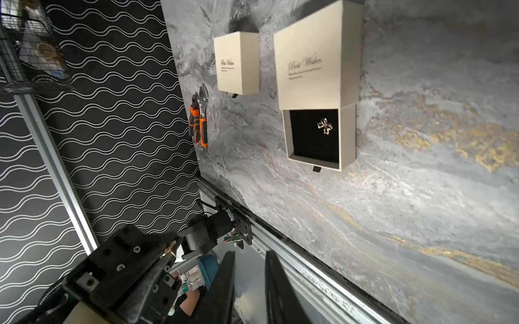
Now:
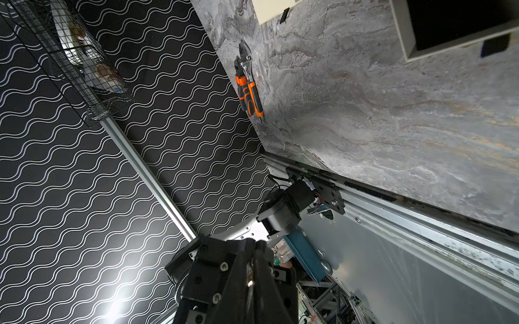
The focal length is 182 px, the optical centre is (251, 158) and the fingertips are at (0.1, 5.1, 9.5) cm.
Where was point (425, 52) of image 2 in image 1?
[296, 158]
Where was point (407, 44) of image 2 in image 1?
[289, 150]
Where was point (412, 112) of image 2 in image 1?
[293, 184]
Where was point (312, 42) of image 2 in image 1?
[250, 117]
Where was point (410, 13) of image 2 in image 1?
[292, 132]
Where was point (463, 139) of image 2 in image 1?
[311, 207]
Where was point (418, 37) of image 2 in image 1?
[294, 148]
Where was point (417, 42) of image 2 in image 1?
[294, 151]
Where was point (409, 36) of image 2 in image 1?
[290, 145]
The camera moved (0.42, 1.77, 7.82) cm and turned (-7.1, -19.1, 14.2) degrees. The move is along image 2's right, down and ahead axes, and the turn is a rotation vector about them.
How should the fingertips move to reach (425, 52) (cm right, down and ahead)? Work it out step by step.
Match in image 1: (296, 158)
Lens distortion: small
Corrected for the turn = (296, 158) rotated by (7.1, 19.1, -14.2) degrees = (365, 112)
Shift in x = 365 - 425 = -60 px
Pixels from centre = 365 - 251 = 114 px
Depth = (focal length × move right - pixels from centre × move ahead) / shift = (182 × 0.42 - 114 × 7.82) / (-60) = (76.44 - 891.48) / (-60) = -815.04 / (-60) = 13.6 cm
Right of the camera ≈ 13.1 cm
Down from the camera ≈ -7.4 cm
Offset = (right, down, depth) - fingertips = (13.1, -7.4, 13.6) - (0.1, 5.1, 9.5) = (13.0, -12.5, 4.1) cm
Between the fingers? no
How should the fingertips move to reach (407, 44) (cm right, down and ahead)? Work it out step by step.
Match in image 1: (289, 150)
Lens distortion: small, but non-square pixels can throw off triangulation
Estimated depth ≈ 13.2 cm
Right of the camera ≈ 11.4 cm
Down from the camera ≈ -7.7 cm
Offset = (right, down, depth) - fingertips = (11.4, -7.7, 13.2) - (0.1, 5.1, 9.5) = (11.3, -12.8, 3.7) cm
Between the fingers? no
